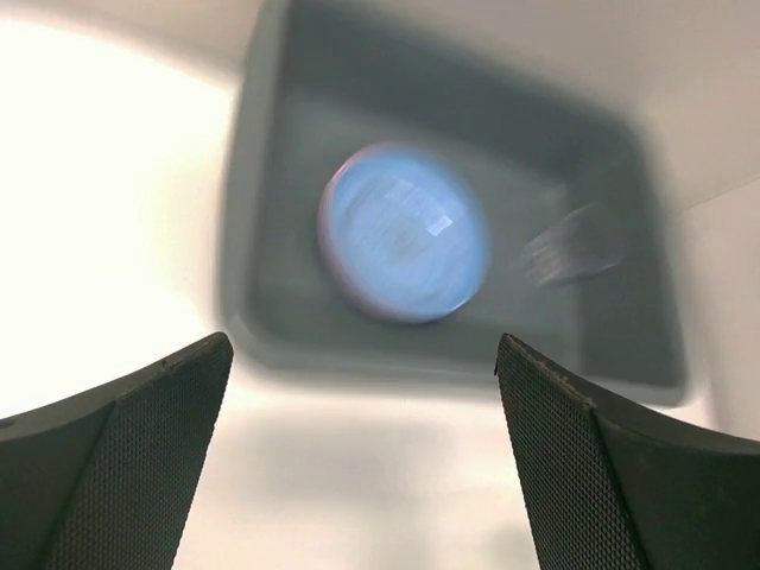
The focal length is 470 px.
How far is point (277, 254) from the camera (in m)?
0.462
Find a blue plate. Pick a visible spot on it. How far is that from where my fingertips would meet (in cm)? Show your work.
Where the fingertips would meet: pixel (360, 341), depth ~ 14.9 cm
Blue plate: pixel (401, 222), depth ~ 50.8 cm
Ahead = object depth - fingertip depth = 50.8 - 14.9 = 35.9 cm
Right of the fingertips ~ 3.0 cm
Down from the fingertips ~ -8.9 cm
Total distance = sqrt(ahead**2 + right**2 + down**2) = sqrt(35.9**2 + 3.0**2 + (-8.9)**2) = 37.1 cm
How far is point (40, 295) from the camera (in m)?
0.375
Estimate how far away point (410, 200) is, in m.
0.519
